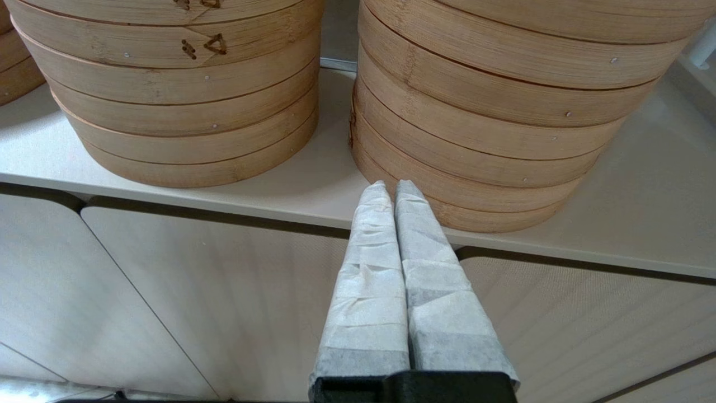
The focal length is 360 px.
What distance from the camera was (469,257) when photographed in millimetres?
335

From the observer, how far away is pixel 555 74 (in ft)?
0.691

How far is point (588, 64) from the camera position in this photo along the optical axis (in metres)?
0.205

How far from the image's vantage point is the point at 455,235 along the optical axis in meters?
0.322
